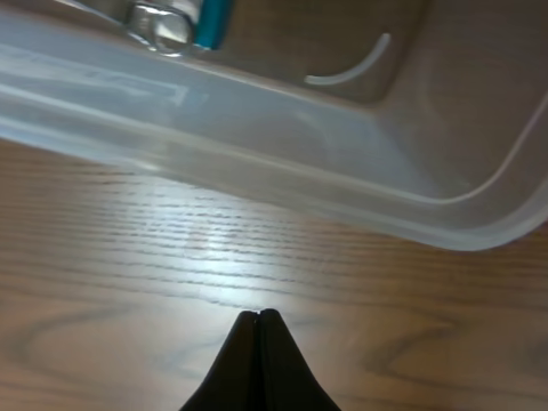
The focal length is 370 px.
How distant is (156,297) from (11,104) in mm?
126

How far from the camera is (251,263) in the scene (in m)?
0.207

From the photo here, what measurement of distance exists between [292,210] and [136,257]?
0.091m

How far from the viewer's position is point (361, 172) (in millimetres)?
187

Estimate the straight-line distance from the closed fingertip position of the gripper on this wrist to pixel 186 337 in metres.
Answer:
0.150

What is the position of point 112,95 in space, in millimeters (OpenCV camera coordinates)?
(-75, -51, 167)

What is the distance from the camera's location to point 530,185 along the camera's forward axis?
0.191 metres

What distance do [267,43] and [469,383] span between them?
24.4 centimetres

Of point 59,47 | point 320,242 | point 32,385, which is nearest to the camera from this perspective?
point 59,47

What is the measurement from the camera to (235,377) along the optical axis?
0.200ft

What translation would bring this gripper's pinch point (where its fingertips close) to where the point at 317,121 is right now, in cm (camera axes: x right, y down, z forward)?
(2.6, -7.4, 8.1)

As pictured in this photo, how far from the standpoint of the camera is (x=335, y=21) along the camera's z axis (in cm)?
15.8

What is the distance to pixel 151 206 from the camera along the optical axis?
19.1 centimetres

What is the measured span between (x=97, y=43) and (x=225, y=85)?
59 millimetres

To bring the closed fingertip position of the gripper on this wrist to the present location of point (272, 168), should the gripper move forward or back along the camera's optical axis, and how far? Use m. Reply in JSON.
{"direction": "forward", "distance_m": 0.090}

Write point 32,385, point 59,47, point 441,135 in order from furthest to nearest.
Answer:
point 32,385 → point 441,135 → point 59,47

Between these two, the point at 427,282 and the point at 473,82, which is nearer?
the point at 473,82

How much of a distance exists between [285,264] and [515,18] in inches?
6.06

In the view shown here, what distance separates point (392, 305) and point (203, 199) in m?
0.126

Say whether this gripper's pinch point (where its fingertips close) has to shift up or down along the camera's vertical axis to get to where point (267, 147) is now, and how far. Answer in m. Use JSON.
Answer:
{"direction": "up", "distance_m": 0.062}

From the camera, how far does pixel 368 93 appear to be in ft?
0.561

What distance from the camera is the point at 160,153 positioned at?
0.589 ft

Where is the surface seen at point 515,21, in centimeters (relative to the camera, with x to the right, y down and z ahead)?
(10.1, -7.8, 16.1)

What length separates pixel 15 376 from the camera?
0.241 metres

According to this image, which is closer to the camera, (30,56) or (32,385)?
(30,56)

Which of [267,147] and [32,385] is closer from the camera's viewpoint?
[267,147]

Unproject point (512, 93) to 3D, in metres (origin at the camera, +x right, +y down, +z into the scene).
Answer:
(0.108, -0.051, 0.173)
